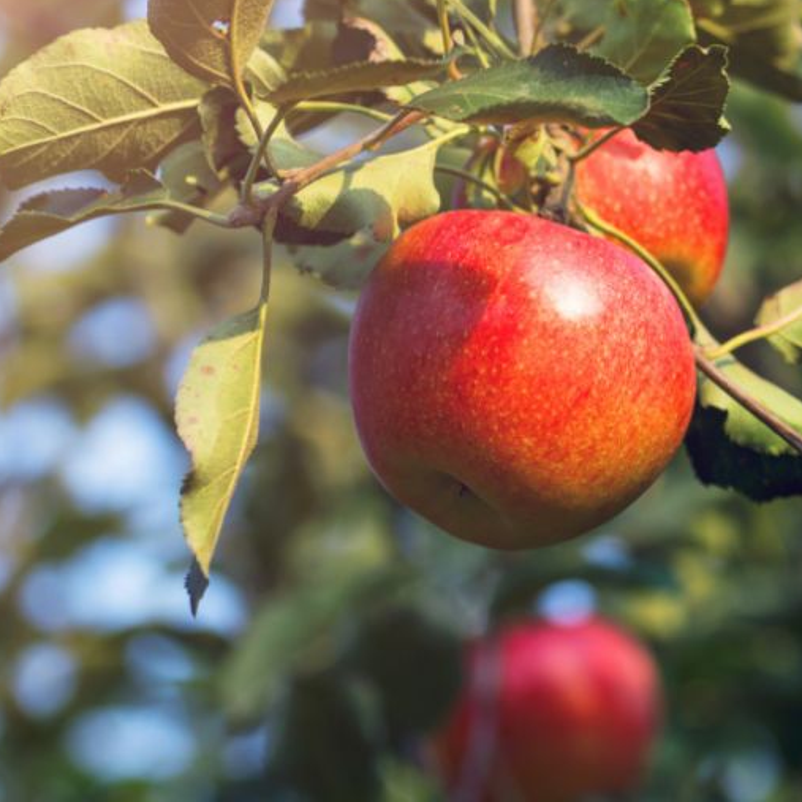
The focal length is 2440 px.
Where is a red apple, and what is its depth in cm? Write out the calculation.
Pixel: (518, 377)
Opposite edges: (358, 299), (669, 454)
Size in the image = √((669 - 358)² + (454 - 299)²) = 347 px
True size ≈ 7.7 cm
Depth = focal length × true size / size in the image = 2440 × 7.7 / 347 = 54.1 cm
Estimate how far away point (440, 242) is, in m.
0.549
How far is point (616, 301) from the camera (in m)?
0.544
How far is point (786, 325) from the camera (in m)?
0.589
